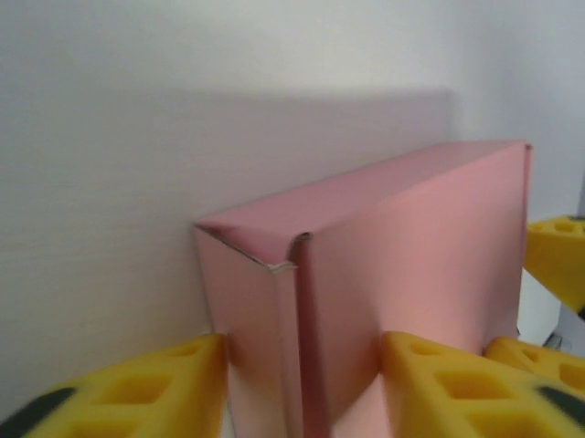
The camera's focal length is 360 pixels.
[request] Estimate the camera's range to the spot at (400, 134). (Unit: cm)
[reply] 15.6 centimetres.
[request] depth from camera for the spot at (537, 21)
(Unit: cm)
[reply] 26.1 centimetres.
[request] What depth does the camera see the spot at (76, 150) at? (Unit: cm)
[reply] 7.3 centimetres.
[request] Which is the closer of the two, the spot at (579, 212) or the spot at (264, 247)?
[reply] The spot at (264, 247).
